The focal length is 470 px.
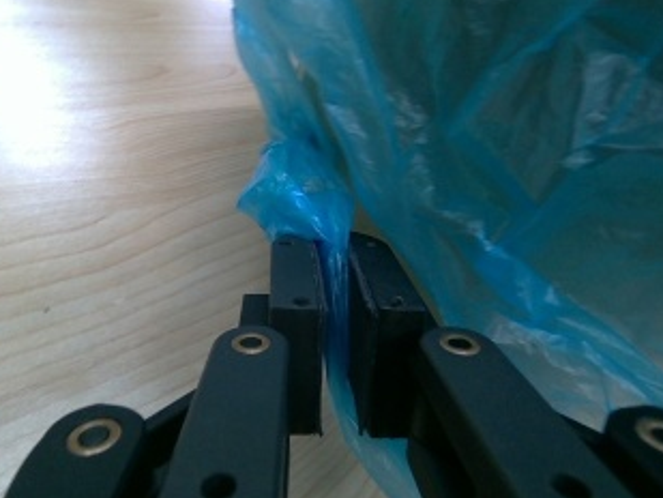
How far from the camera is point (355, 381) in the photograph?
89 mm

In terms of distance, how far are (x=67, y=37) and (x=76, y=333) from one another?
0.173m

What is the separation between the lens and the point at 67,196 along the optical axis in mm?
153

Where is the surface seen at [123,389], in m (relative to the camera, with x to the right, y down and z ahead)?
(-0.055, 0.037, 0.118)

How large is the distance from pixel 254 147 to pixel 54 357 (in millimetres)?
130

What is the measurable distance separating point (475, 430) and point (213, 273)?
11.4cm

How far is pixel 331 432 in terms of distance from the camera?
13.6cm

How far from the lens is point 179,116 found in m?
0.209

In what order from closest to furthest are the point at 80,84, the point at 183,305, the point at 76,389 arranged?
the point at 76,389 → the point at 183,305 → the point at 80,84

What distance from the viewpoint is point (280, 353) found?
0.067m

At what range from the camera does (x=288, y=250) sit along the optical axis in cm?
9.7

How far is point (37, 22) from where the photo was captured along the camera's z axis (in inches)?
8.63

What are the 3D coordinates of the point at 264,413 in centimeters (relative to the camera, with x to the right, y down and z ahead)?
(-0.8, 2.0, 5.7)

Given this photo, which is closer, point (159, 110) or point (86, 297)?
point (86, 297)

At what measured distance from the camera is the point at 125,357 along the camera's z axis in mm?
124

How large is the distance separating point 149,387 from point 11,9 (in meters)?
0.218

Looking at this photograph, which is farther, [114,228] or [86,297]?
[114,228]

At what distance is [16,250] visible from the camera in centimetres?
13.2

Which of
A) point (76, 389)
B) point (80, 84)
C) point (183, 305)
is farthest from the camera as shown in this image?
point (80, 84)

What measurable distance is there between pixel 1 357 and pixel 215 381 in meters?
0.085

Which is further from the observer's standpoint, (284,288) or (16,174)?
(16,174)

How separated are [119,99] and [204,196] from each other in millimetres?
69

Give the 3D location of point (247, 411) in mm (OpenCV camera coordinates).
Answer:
(-11, 20, 58)
